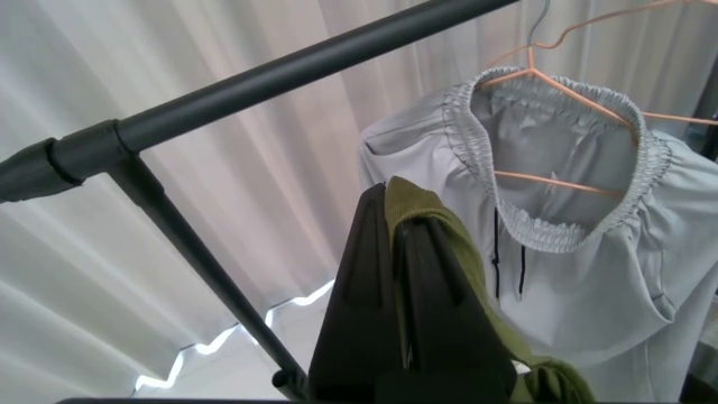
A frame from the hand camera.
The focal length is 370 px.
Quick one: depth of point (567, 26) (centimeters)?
About 110.7 cm from the camera.
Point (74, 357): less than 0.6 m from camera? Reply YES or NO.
NO
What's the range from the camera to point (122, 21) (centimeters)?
Approximately 73.7 cm.
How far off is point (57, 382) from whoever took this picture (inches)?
Approximately 47.6 in.
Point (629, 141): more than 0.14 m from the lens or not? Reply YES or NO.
YES
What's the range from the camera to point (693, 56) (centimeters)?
Close to 136.5 cm.
